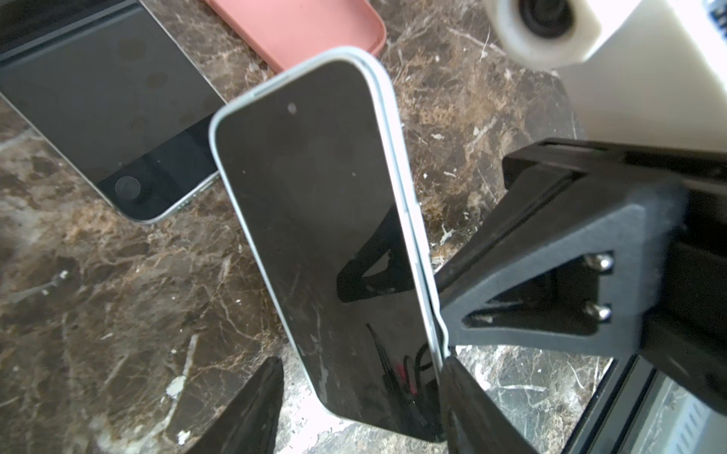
> Which thirds line would the bare dark phone @ column 106, row 105 have to cross the centre of the frame to reach: right or left?
right
> Gripper yanks the bare dark phone @ column 106, row 105 sideways, camera view: which way does it go, left or right?
right
